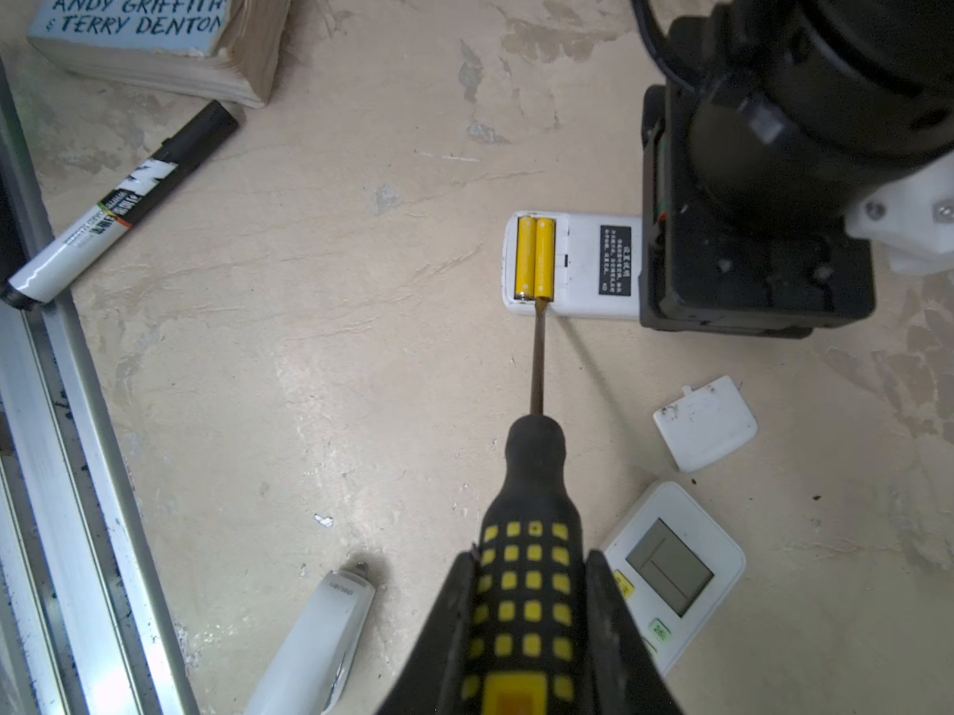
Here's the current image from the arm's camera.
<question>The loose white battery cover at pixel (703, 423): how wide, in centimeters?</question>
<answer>4.9 centimeters.</answer>
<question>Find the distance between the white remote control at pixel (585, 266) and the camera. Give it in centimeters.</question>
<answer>21.0 centimeters.</answer>
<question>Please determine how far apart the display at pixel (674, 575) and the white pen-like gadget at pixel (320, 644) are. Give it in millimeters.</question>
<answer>158 millimeters.</answer>
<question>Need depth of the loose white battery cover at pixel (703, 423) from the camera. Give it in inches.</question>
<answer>8.5 inches.</answer>
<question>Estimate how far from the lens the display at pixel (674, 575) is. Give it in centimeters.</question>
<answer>19.2 centimeters.</answer>
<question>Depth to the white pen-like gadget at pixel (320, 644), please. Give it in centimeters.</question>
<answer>16.6 centimeters.</answer>
